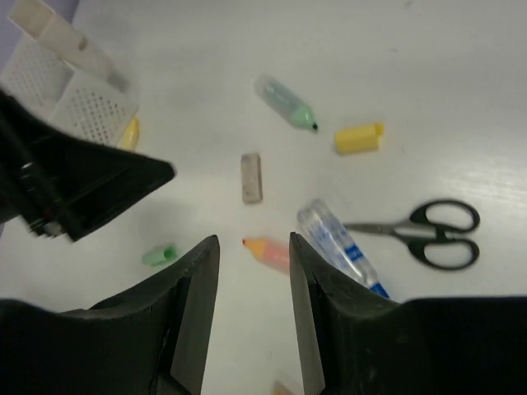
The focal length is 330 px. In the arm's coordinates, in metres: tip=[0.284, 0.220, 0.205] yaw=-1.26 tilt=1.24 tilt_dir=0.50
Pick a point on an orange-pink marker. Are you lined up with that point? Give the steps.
Orange-pink marker: pixel (272, 253)
Spot straight below the gripper: (352, 273)
Gap right in the image ≈ -0.076 m
Gap up in the image ≈ 0.023 m
Image right, in the arm's axes = (cos(yaw), sin(yaw)) = (cos(-1.26), sin(-1.26)) = (0.306, -0.952)
Image up, in the arm's axes = (-sin(yaw), cos(yaw)) = (0.952, 0.306)
Move = gap right × image right + gap up × image up = -0.076 × (0.306, -0.952) + 0.023 × (0.952, 0.306) = (-0.001, 0.079) m
Target = tip + move = (0.284, 0.220) + (-0.001, 0.079) = (0.283, 0.299) m
Distance to move = √((-0.001)² + 0.079²) = 0.079 m
Lined up (within 0.02 m)? 0.079 ≥ 0.02, so no
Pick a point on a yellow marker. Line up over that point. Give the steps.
Yellow marker: pixel (363, 137)
Spot straight below the gripper: (352, 273)
Gap right in the image ≈ 0.027 m
Gap up in the image ≈ 0.120 m
Image right, in the arm's axes = (cos(yaw), sin(yaw)) = (cos(-1.26), sin(-1.26)) = (0.306, -0.952)
Image up, in the arm's axes = (-sin(yaw), cos(yaw)) = (0.952, 0.306)
Move = gap right × image right + gap up × image up = 0.027 × (0.306, -0.952) + 0.120 × (0.952, 0.306) = (0.123, 0.011) m
Target = tip + move = (0.284, 0.220) + (0.123, 0.011) = (0.407, 0.231) m
Distance to move = √(0.123² + 0.011²) = 0.123 m
Lined up before moving (within 0.02 m)? 0.123 ≥ 0.02, so no
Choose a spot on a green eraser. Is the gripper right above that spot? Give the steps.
Green eraser: pixel (161, 255)
Spot straight below the gripper: (352, 273)
Gap right in the image ≈ -0.220 m
Gap up in the image ≈ 0.031 m
Image right, in the arm's axes = (cos(yaw), sin(yaw)) = (cos(-1.26), sin(-1.26)) = (0.306, -0.952)
Image up, in the arm's axes = (-sin(yaw), cos(yaw)) = (0.952, 0.306)
Move = gap right × image right + gap up × image up = -0.220 × (0.306, -0.952) + 0.031 × (0.952, 0.306) = (-0.038, 0.219) m
Target = tip + move = (0.284, 0.220) + (-0.038, 0.219) = (0.246, 0.439) m
Distance to move = √((-0.038)² + 0.219²) = 0.222 m
Lined up (within 0.02 m)? 0.222 ≥ 0.02, so no
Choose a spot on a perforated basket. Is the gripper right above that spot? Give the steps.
Perforated basket: pixel (79, 103)
Spot straight below the gripper: (352, 273)
Gap right in the image ≈ -0.312 m
Gap up in the image ≈ 0.227 m
Image right, in the arm's axes = (cos(yaw), sin(yaw)) = (cos(-1.26), sin(-1.26)) = (0.306, -0.952)
Image up, in the arm's axes = (-sin(yaw), cos(yaw)) = (0.952, 0.306)
Move = gap right × image right + gap up × image up = -0.312 × (0.306, -0.952) + 0.227 × (0.952, 0.306) = (0.121, 0.366) m
Target = tip + move = (0.284, 0.220) + (0.121, 0.366) = (0.405, 0.586) m
Distance to move = √(0.121² + 0.366²) = 0.385 m
Lined up (within 0.02 m)? 0.385 ≥ 0.02, so no
